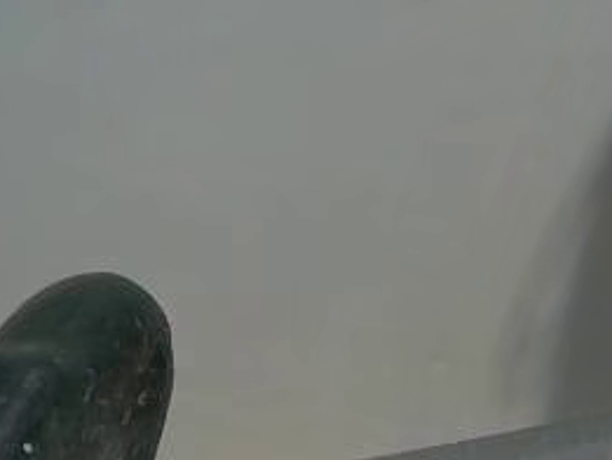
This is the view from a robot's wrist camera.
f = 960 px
The spot at <348, 1> closer than 40 centimeters to the lens? Answer: Yes
Measure how far the spot at <348, 1> and the spot at <36, 313> are from each other. Report lengths in centimetres. Answer: 11.4 centimeters
The spot at <193, 19> vs the spot at <486, 156>, which is nearer the lens? Answer: The spot at <193, 19>
Which has the larger distance to the camera, the spot at <36, 313> or the spot at <388, 233>? Answer: The spot at <388, 233>
Please determine how far apart the spot at <486, 156> and the spot at <549, 313> are. Report lengths in centimetres. Answer: 4.9 centimeters
The spot at <549, 313> or the spot at <226, 36>: which one is farther away from the camera? Answer: The spot at <549, 313>
Determine the distance from the spot at <193, 19> to the spot at <388, 233>. Report lengths in centimetres. Answer: 6.2 centimeters
